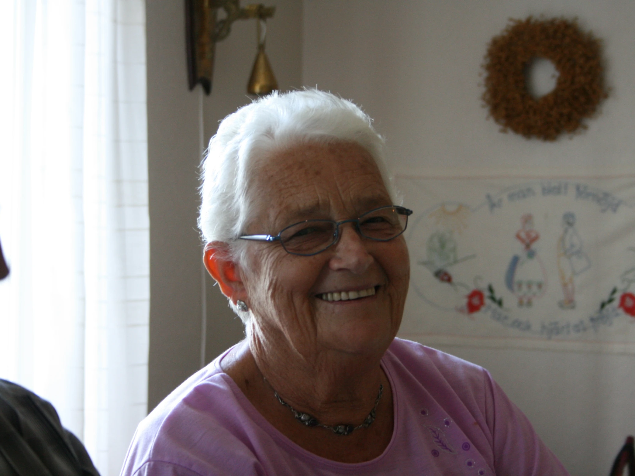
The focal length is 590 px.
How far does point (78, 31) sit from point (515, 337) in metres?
2.50

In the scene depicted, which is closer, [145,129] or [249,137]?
[249,137]

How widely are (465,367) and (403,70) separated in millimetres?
2290

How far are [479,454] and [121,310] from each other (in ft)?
3.29

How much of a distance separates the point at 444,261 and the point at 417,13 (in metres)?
1.36

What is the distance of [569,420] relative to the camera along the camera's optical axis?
2970 mm

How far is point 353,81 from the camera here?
3324 mm

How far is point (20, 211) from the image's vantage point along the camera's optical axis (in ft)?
4.41

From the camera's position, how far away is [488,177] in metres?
3.09

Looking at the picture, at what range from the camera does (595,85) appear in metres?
2.82

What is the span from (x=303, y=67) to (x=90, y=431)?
245cm

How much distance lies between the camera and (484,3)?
308 centimetres

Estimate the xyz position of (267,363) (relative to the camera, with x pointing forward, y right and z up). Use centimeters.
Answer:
(111, -9, -24)

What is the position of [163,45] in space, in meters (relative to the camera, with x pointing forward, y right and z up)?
(2.00, -0.52, 0.65)

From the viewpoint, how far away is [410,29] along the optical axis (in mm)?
3208

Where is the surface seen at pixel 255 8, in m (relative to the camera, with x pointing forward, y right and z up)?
(2.21, -0.23, 0.86)

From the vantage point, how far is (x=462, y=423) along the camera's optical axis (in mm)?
1171

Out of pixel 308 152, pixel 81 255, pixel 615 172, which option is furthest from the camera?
pixel 615 172

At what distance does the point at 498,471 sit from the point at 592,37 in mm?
2462

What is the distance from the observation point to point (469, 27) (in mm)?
3114

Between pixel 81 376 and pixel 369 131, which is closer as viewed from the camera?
pixel 369 131

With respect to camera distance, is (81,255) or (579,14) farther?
(579,14)

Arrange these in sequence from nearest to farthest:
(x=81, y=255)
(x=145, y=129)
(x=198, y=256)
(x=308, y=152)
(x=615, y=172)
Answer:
(x=308, y=152) → (x=81, y=255) → (x=145, y=129) → (x=198, y=256) → (x=615, y=172)
